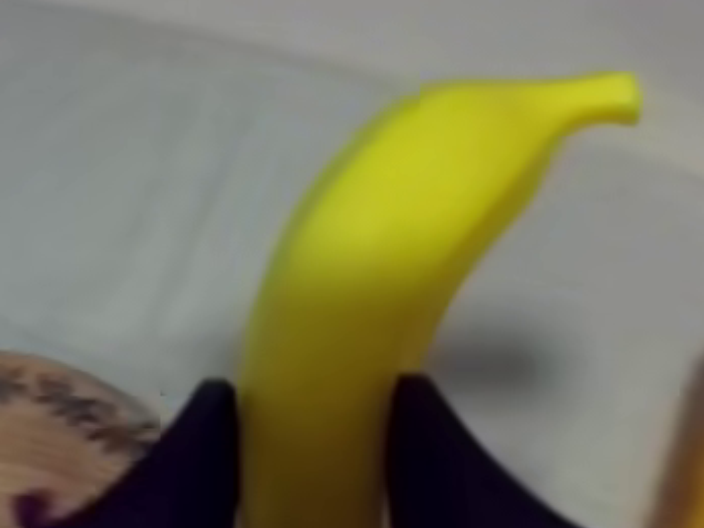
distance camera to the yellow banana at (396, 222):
13.0 centimeters
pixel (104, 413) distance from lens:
37.2 centimeters
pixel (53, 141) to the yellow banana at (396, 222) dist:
36.4 centimeters
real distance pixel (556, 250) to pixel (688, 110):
10.5 centimeters
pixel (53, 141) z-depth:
43.8 centimeters
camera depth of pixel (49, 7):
47.5 centimeters
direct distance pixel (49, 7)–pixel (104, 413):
27.6 centimeters
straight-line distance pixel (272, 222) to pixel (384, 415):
28.9 centimeters
